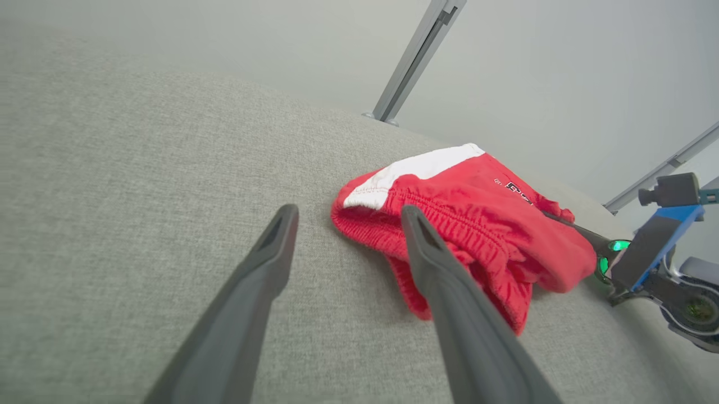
[request] Give the depth of pixel (x=124, y=380) relative to the camera. No need to be exact. Tell me briefly.
[reply] The depth of pixel (x=124, y=380) is 0.09 meters.
[request] Which is the more distant of pixel (x=227, y=321) and the garment near (x=477, y=213)? Answer in a sentence.
[reply] Of pixel (x=227, y=321) and the garment near (x=477, y=213), the more distant from the viewpoint is the garment near (x=477, y=213).
[request] Please give distance of pixel (x=227, y=321) from the garment near (x=477, y=213). No need to be exact. Answer in a sentence.
[reply] Measured in 3D, the distance from pixel (x=227, y=321) to the garment near (x=477, y=213) is 0.14 meters.
[request] What's the range from the camera to pixel (x=51, y=274)? No need to be exact. Tell me briefly.
[reply] The distance from the camera to pixel (x=51, y=274) is 0.10 meters.
[request] Compute the depth of pixel (x=187, y=30) in camera coordinates. No need to be exact. Tell me briefly.
[reply] Pixel (x=187, y=30) appears at a camera distance of 0.48 meters.
